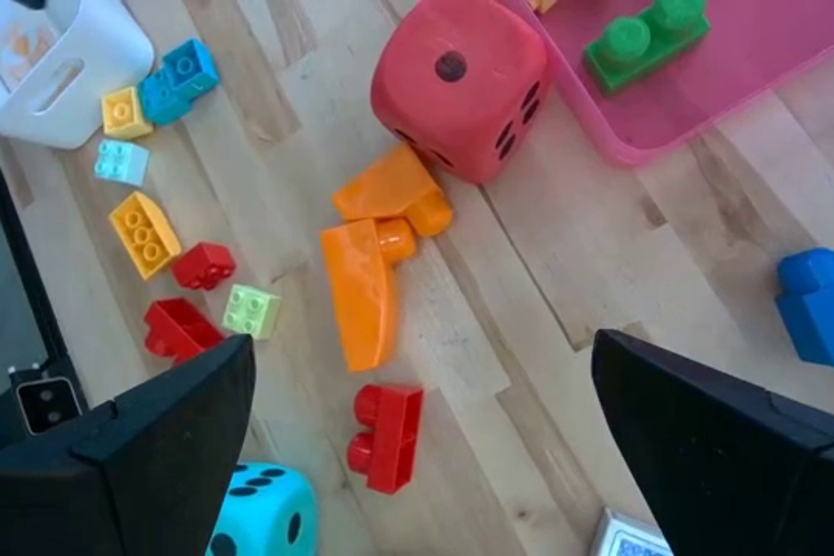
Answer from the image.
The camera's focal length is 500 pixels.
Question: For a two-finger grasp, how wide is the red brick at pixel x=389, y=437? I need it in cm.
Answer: 4 centimetres

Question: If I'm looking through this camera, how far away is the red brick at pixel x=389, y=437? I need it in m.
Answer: 0.31 metres

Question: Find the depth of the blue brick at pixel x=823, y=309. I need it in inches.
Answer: 10 inches

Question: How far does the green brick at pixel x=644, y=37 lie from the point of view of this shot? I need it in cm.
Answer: 28 centimetres

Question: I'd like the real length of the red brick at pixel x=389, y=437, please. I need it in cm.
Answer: 7 centimetres

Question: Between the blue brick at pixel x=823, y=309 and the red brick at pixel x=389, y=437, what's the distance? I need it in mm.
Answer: 243 millimetres

